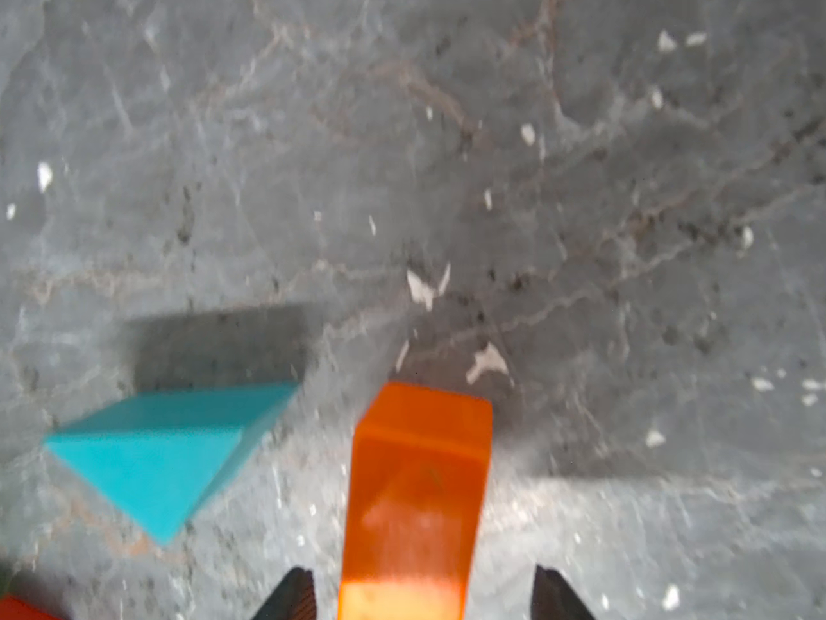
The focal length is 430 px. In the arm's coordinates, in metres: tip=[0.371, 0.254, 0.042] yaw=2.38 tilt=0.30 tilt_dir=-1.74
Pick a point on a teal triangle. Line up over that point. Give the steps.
Teal triangle: at (168, 448)
Spot straight below the gripper: (435, 588)
Offset right in the image ~ -0.062 m
Offset up in the image ~ 0.027 m
Image right, in the arm's axes = (cos(yaw), sin(yaw)) = (cos(2.38), sin(2.38)) = (-0.724, 0.690)
Image up, in the arm's axes = (-sin(yaw), cos(yaw)) = (-0.690, -0.724)
Move = offset right * image right + offset up * image up = -0.062 * (-0.724, 0.690) + 0.027 * (-0.690, -0.724) = (0.026, -0.062) m
Target = tip + move = (0.371, 0.254) + (0.026, -0.062) = (0.397, 0.192) m
Distance to move = sqrt(0.026**2 + (-0.062)**2) = 0.067 m
Already lined up (within 0.02 m)? 0.067 >= 0.02, so no
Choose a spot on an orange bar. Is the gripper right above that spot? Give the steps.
Orange bar: at (415, 488)
Spot straight below the gripper: (435, 588)
Offset right in the image ~ -0.004 m
Offset up in the image ~ 0.023 m
Image right, in the arm's axes = (cos(yaw), sin(yaw)) = (cos(2.38), sin(2.38)) = (-0.724, 0.690)
Image up, in the arm's axes = (-sin(yaw), cos(yaw)) = (-0.690, -0.724)
Move = offset right * image right + offset up * image up = -0.004 * (-0.724, 0.690) + 0.023 * (-0.690, -0.724) = (-0.013, -0.019) m
Target = tip + move = (0.371, 0.254) + (-0.013, -0.019) = (0.358, 0.235) m
Distance to move = sqrt((-0.013)**2 + (-0.019)**2) = 0.023 m
Lined up (within 0.02 m)? 0.023 >= 0.02, so no
